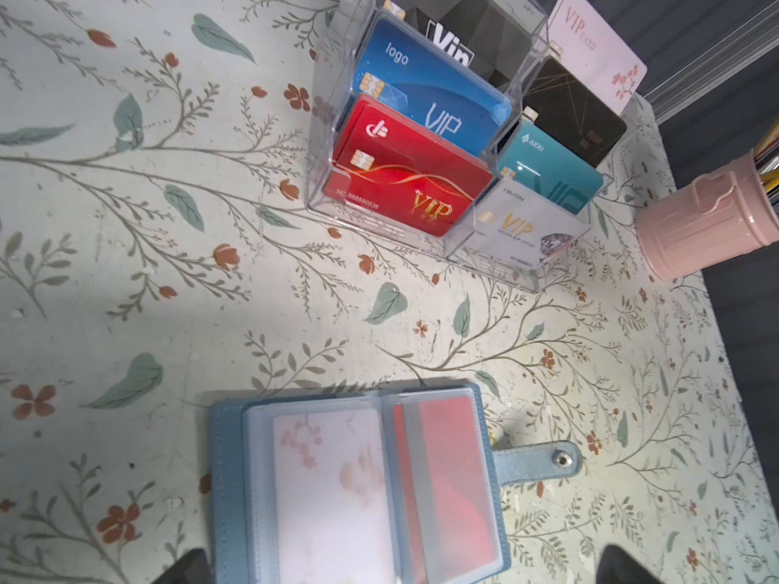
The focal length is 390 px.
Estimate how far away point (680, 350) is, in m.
0.46
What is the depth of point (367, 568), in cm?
17.7
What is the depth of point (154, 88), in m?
0.18
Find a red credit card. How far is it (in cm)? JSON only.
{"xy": [403, 174], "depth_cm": 21.8}
